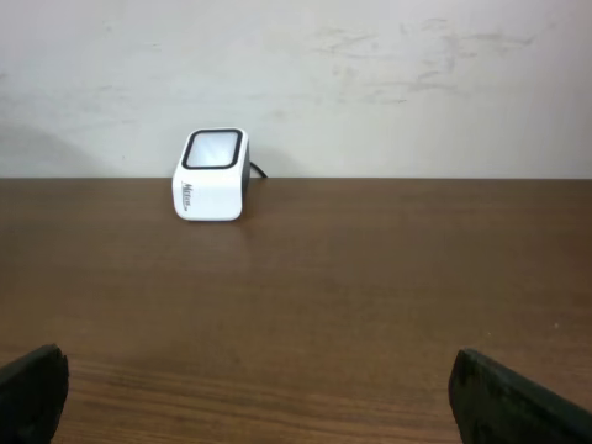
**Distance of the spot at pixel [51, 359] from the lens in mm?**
About 83 mm.

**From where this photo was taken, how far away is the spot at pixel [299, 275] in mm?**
About 416 mm.

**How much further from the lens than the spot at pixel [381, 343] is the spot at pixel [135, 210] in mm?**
About 223 mm.

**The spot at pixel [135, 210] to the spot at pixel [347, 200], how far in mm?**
About 302 mm.

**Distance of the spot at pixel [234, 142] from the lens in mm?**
About 546 mm.

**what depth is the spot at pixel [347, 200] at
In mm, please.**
About 568 mm.

